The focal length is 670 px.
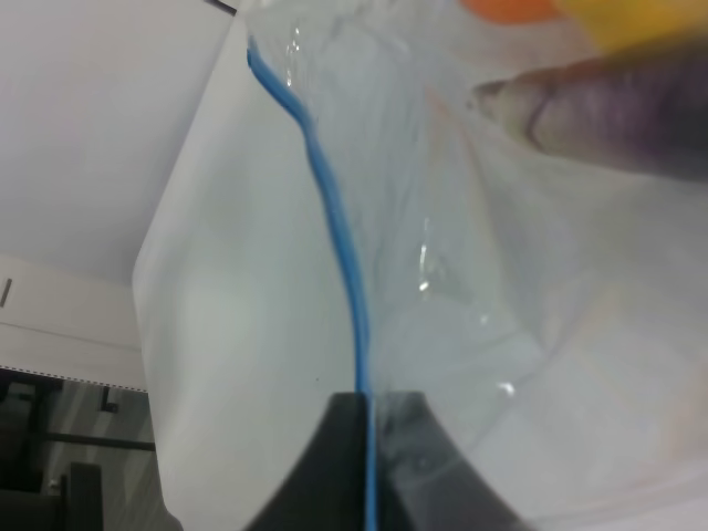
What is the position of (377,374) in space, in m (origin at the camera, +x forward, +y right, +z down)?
(0.314, 0.010, 0.050)

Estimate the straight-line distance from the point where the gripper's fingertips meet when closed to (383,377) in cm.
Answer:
19.1

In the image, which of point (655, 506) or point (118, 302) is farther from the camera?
point (118, 302)

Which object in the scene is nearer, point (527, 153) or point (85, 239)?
point (527, 153)

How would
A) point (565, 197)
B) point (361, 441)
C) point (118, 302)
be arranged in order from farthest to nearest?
point (118, 302), point (565, 197), point (361, 441)

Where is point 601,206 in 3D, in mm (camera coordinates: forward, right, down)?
(236, 85, -21)

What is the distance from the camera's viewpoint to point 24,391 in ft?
11.522

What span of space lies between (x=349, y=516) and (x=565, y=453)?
155 millimetres

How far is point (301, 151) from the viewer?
0.456m

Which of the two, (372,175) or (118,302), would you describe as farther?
(118,302)

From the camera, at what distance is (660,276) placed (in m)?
0.208

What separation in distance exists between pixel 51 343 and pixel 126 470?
110.4cm

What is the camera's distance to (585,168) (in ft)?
0.814

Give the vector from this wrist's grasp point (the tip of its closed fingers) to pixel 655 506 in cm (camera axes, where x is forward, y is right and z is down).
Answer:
(7.1, 8.1, 3.7)

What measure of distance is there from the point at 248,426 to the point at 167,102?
1.463 ft

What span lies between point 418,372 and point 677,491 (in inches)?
4.80

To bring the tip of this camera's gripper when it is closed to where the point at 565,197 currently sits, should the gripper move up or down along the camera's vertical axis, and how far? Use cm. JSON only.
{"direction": "up", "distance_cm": 5.6}

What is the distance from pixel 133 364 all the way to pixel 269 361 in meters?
1.212

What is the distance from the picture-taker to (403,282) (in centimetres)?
31.9

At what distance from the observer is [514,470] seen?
0.232 meters

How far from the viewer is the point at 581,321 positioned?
0.750ft

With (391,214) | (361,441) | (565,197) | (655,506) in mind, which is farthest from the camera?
(391,214)

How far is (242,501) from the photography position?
400mm

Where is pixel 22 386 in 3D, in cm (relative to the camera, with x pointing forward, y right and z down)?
(352.6, -172.9, 61.8)

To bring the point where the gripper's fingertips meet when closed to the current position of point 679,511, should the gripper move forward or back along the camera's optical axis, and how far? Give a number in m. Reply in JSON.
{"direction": "forward", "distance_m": 0.065}

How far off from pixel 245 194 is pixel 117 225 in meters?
0.371

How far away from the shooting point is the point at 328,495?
8.3cm
